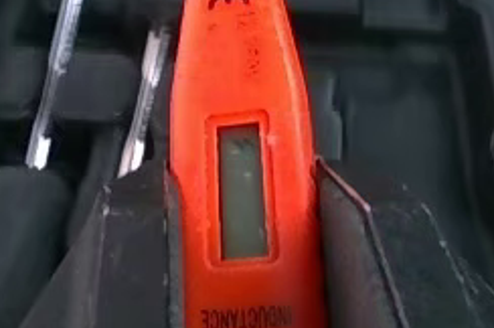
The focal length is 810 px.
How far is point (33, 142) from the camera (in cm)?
18.1
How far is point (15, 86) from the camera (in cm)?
18.7
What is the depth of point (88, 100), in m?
0.183
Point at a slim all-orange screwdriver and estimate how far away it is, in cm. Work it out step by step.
Position in the image: (229, 185)
Endpoints: (179, 186), (313, 182)
Size in pixels = sqrt((313 - 179)^2 + (186 - 182)^2) = 134 px
Real size: about 1.5 cm
Distance = focal length * real size / size in pixels = 810 * 1.5 / 134 = 9.1 cm
